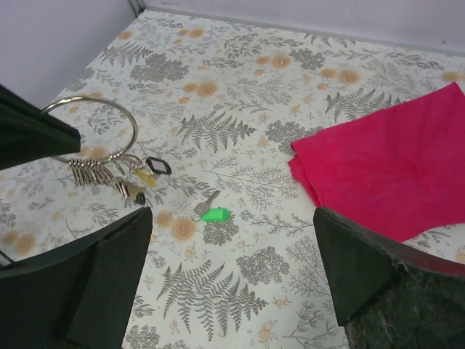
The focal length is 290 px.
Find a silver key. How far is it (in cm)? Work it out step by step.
Position in the image: (202, 207)
Edge pixels: (197, 213), (219, 191)
Size in pixels = sqrt((219 - 197)**2 + (213 - 191)**2) = 31 px
Physical size ~ 5.1 cm
Distance from the camera = focal length * physical size / size in pixels = 290 * 5.1 / 31 = 47.7 cm
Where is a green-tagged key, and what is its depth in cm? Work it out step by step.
Position in the image: (215, 214)
Edge pixels: (201, 216), (229, 214)
Size in pixels = sqrt((229 - 201)**2 + (216 - 214)**2) = 28 px
Physical size ~ 4.6 cm
Distance from the camera = focal length * physical size / size in pixels = 290 * 4.6 / 28 = 47.6 cm
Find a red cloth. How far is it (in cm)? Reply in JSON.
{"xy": [386, 169], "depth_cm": 42.0}
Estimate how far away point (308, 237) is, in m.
0.411
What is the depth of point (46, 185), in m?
0.555
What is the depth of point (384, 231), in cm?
37.8
